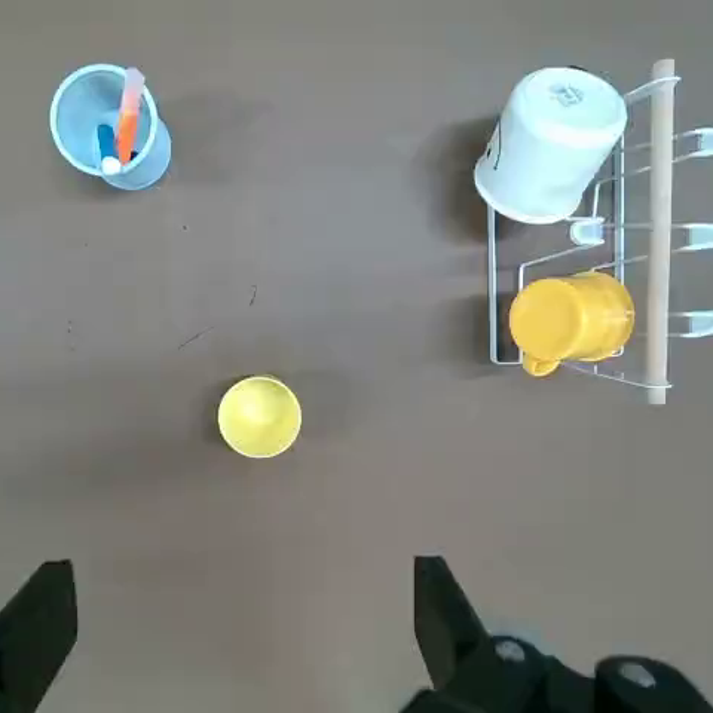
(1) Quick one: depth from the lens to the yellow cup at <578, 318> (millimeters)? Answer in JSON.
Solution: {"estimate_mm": 436}
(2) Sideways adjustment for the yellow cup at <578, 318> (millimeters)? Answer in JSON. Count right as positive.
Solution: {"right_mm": 234}
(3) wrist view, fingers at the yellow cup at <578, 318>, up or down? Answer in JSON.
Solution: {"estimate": "up"}
